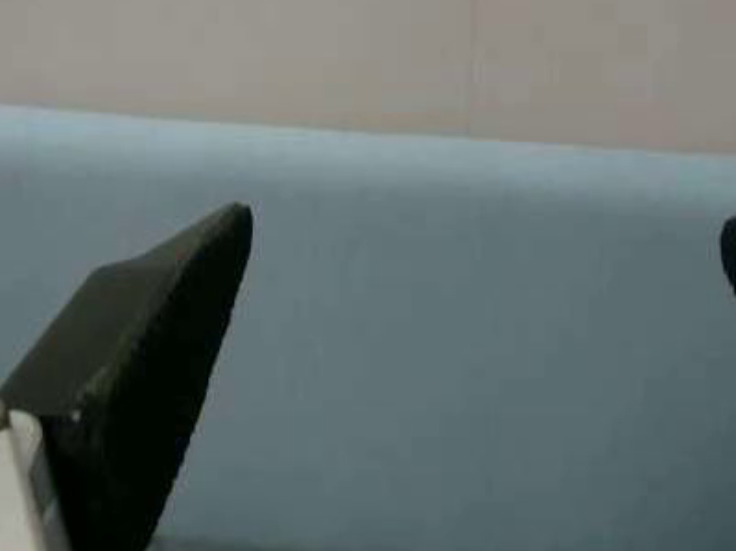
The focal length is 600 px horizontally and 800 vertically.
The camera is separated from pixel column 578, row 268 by 33.8 cm.
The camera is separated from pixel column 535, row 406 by 36.3 cm.
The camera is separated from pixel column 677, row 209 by 33.0 cm.
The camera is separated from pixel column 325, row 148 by 35.9 cm.
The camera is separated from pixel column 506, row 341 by 35.1 cm.
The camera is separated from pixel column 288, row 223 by 35.4 cm.
